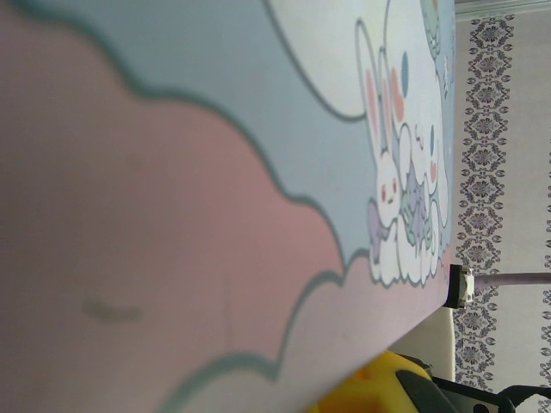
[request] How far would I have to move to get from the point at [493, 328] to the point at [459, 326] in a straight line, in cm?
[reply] 5.3cm.
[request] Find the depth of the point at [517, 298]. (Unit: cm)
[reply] 57.5cm.
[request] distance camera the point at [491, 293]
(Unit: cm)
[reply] 59.0cm.
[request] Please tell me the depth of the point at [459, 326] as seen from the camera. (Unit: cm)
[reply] 60.3cm.
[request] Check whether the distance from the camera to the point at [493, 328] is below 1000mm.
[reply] Yes.
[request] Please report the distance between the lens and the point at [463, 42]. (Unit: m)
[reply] 0.655m.
